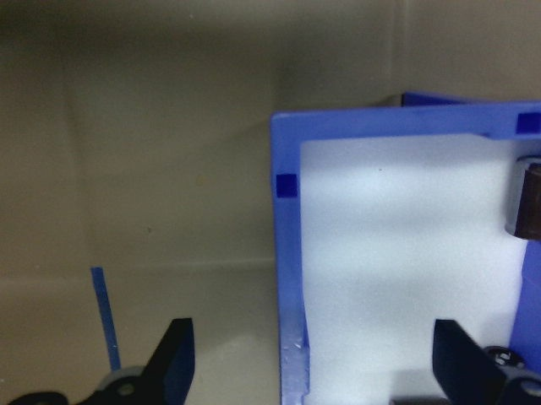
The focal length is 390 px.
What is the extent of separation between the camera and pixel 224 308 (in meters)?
0.332

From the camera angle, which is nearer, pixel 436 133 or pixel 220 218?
pixel 436 133

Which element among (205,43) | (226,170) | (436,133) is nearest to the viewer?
(436,133)

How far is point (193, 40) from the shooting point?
26.8cm

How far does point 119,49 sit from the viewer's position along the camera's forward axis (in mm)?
269

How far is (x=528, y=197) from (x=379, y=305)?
0.437ft

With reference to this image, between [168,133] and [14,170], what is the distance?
0.396 feet

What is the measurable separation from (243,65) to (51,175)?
16.6cm

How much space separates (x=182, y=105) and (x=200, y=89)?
1.8cm

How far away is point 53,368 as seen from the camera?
1.145ft

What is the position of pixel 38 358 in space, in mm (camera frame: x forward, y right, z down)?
(346, -209, 138)

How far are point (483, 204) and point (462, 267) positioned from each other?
5.2cm

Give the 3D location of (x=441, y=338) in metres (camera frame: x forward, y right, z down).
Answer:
(0.132, 0.057, 0.046)

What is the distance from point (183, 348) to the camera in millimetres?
129

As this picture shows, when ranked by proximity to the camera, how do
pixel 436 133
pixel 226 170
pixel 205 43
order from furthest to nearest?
pixel 226 170, pixel 205 43, pixel 436 133

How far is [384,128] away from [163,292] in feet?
0.805

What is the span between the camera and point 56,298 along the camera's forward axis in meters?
0.327

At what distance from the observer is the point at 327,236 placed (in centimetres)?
29.8

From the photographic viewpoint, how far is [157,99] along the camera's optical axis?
280 millimetres

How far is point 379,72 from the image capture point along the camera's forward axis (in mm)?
276

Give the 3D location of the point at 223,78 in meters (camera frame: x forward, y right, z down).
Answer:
(0.276, -0.036, -0.088)

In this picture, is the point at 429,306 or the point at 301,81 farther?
the point at 429,306
